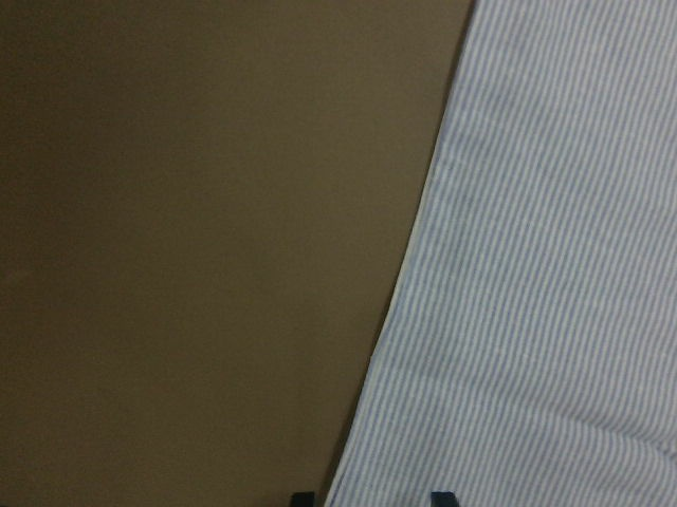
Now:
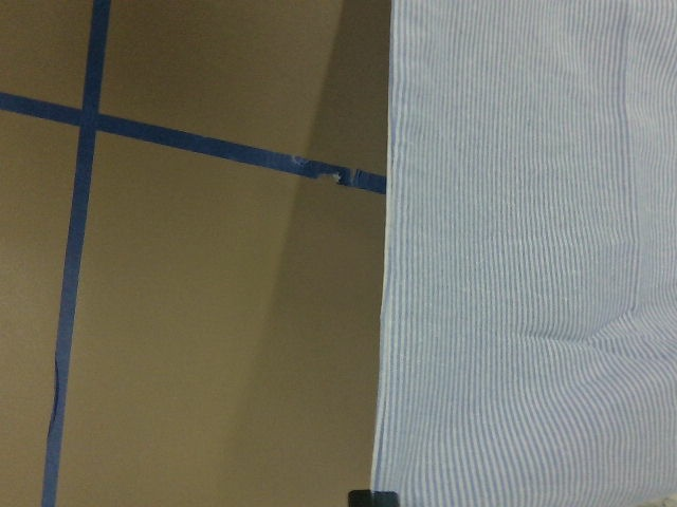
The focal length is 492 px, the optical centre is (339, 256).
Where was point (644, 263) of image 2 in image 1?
out of view
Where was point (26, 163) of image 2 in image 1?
out of view
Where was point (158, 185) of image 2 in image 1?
out of view
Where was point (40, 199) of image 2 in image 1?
out of view
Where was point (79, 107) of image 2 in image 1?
out of view
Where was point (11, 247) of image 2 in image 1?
out of view
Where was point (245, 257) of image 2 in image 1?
out of view
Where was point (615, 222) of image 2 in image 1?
out of view
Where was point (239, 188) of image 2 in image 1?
out of view
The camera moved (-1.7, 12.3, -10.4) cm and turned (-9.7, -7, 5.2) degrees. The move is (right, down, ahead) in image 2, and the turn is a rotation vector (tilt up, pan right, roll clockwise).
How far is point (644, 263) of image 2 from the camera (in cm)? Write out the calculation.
Same point in image 1: out of view, so can't triangulate
Estimated depth: about 26.6 cm
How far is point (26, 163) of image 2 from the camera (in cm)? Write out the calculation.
Same point in image 1: out of view, so can't triangulate
Estimated depth: about 27.8 cm
